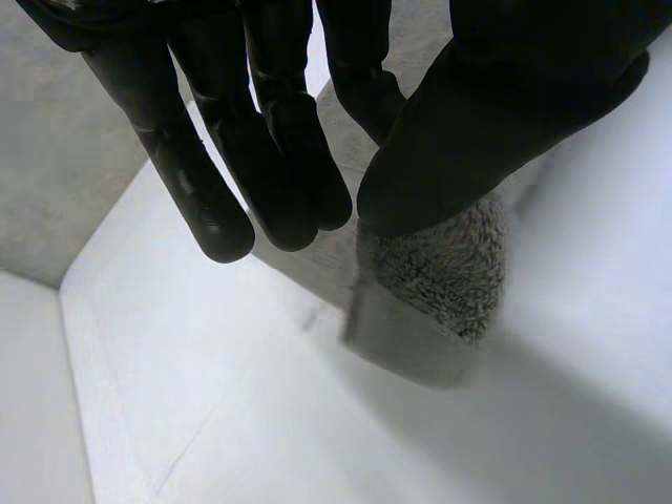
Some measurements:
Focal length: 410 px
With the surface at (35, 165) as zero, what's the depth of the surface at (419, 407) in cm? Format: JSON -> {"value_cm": -40.9}
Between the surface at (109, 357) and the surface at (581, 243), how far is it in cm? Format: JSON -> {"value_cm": 49.0}
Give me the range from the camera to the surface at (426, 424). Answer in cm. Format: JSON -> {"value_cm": 22.3}
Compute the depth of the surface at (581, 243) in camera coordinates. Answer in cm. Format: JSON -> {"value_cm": 21.6}
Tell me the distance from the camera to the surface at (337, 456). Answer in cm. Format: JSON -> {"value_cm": 24.6}
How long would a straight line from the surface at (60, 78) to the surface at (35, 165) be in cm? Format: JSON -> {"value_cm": 14.0}
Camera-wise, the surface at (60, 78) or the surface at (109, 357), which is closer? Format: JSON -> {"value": "surface at (109, 357)"}
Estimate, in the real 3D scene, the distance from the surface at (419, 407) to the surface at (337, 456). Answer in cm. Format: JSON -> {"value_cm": 6.0}
